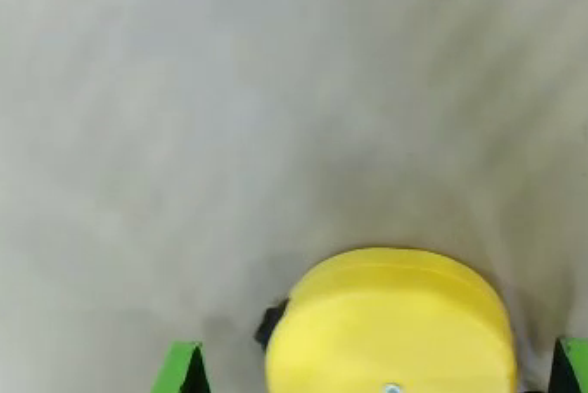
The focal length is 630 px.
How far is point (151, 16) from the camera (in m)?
0.13
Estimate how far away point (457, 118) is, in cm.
13.1
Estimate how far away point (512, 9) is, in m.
0.12
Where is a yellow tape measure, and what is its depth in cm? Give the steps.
Location: (393, 360)
Endpoints: (265, 360), (516, 360)
Apparent size = 516 - 265 = 251 px
Real size: about 5.5 cm
Distance = focal length * real size / apparent size = 630 * 5.5 / 251 = 13.8 cm
